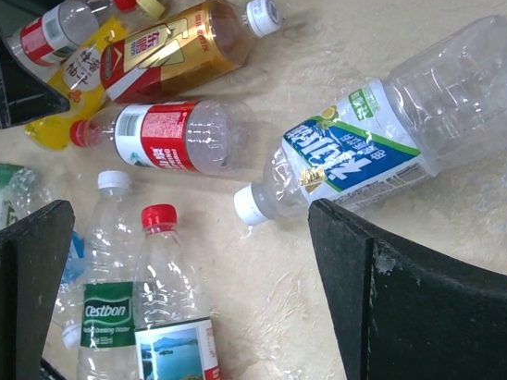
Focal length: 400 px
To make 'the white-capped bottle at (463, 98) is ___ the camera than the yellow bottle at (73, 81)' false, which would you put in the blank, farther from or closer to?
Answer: farther from
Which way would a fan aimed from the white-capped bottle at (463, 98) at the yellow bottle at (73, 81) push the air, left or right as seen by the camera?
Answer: left
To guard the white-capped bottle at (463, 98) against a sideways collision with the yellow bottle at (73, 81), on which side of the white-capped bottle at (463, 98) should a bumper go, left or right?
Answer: left
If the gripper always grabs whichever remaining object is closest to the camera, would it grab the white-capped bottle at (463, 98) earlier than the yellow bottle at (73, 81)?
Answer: yes
